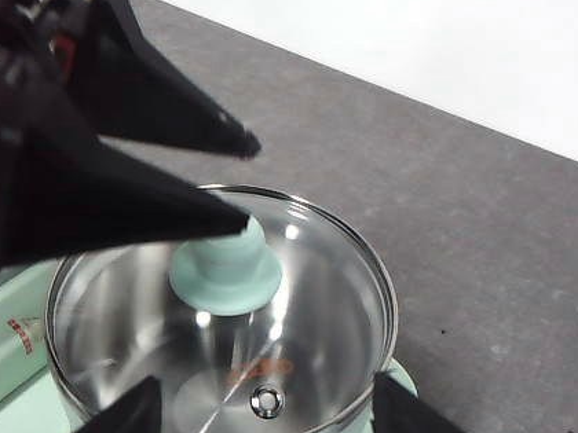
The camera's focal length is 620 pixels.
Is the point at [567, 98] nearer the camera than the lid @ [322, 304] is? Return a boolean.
false
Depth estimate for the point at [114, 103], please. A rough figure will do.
0.26 metres
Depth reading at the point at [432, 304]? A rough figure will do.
0.49 metres
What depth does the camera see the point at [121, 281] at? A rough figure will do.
0.32 metres
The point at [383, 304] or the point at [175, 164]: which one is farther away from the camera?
the point at [175, 164]
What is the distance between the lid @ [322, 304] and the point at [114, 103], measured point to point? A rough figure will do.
0.14 metres
